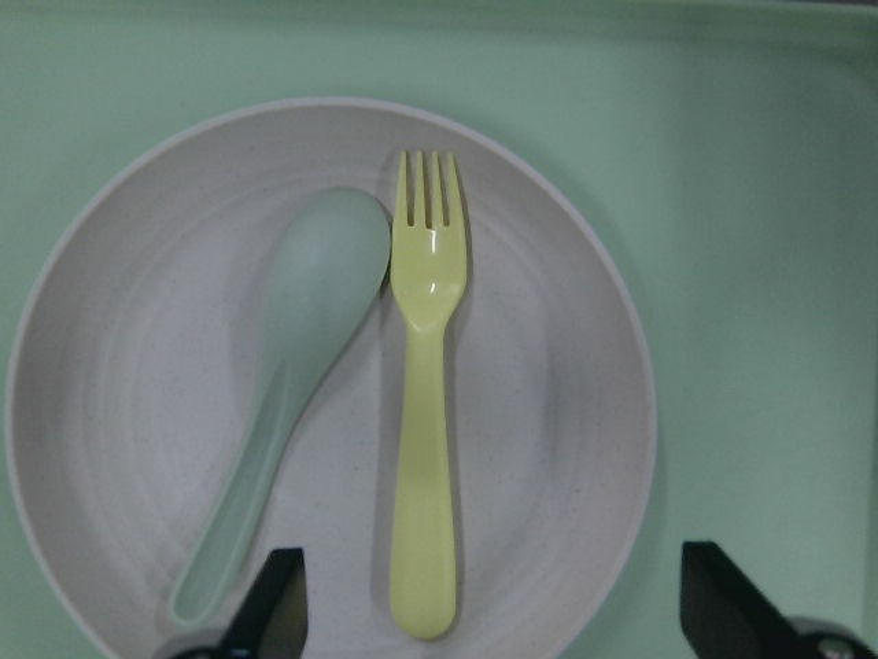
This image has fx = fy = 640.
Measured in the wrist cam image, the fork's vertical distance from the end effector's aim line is 0.080 m up.
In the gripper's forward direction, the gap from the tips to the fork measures 0.056 m.
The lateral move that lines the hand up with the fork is 0.017 m left.
